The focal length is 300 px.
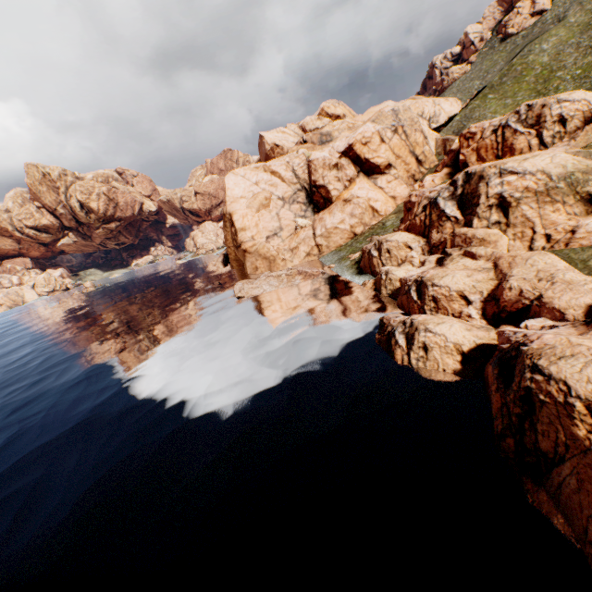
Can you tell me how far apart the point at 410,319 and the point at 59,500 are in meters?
21.4

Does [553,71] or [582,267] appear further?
[553,71]

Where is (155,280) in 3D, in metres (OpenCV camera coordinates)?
(-37.52, -4.09, 79.25)

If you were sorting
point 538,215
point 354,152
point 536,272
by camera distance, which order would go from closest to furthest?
point 536,272 < point 538,215 < point 354,152

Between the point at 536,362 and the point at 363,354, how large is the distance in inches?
422

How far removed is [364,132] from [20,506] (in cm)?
6497

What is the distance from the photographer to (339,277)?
38656mm

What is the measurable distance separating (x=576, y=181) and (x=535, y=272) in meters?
10.5

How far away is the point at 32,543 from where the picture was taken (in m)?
12.8

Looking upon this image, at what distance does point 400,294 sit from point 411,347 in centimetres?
862

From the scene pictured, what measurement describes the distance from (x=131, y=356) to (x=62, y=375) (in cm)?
755

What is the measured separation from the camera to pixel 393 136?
189 ft

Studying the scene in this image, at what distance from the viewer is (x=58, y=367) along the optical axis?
33500mm

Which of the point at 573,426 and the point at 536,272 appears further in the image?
the point at 536,272

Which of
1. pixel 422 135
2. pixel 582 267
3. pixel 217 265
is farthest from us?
pixel 217 265

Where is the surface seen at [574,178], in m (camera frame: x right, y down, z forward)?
(20.35, -8.60, 21.59)

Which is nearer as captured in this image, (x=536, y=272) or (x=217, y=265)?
(x=536, y=272)

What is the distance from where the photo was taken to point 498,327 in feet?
58.0

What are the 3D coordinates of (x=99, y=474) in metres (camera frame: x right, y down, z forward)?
(-10.46, 9.48, 15.76)

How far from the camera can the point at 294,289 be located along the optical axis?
38.6 meters

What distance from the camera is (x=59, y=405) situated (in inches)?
965

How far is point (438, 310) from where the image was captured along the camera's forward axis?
2091cm

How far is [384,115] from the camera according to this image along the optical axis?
194 feet
